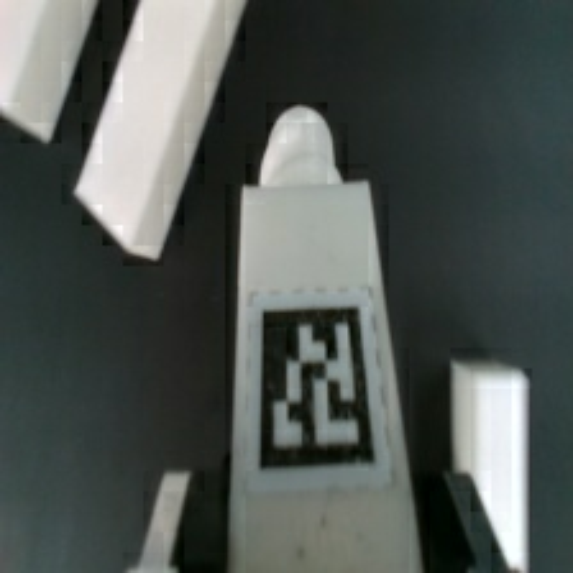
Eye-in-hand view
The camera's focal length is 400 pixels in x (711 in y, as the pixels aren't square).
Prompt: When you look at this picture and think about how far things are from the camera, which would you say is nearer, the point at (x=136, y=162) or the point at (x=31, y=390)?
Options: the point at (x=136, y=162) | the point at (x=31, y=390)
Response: the point at (x=136, y=162)

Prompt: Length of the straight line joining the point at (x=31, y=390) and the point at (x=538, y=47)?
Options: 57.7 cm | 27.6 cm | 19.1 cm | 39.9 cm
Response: 27.6 cm

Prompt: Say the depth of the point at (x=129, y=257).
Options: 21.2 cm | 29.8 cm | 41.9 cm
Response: 21.2 cm

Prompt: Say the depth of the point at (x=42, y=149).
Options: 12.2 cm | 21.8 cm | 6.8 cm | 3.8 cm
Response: 21.8 cm

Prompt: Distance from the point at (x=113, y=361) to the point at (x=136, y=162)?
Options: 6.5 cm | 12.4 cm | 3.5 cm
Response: 6.5 cm

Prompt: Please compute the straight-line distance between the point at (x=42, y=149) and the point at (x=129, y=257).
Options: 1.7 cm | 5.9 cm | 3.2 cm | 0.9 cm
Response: 5.9 cm

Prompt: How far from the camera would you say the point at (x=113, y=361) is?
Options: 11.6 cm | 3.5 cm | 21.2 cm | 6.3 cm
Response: 21.2 cm

